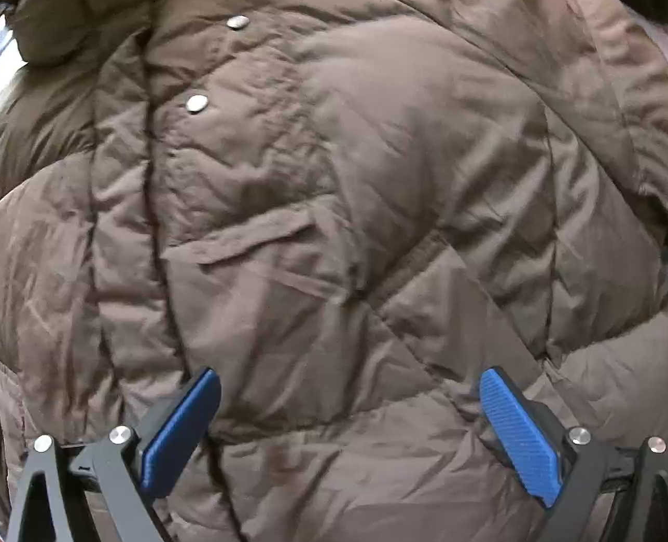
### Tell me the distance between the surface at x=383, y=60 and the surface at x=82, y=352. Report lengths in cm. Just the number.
23.1

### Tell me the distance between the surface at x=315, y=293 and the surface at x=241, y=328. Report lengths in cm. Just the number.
3.6

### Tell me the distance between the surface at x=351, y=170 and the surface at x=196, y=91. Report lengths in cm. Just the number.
10.1

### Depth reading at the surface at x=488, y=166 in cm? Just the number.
13.5

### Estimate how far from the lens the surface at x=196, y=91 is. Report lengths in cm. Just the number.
14.6

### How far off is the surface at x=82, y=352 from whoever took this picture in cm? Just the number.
13.9

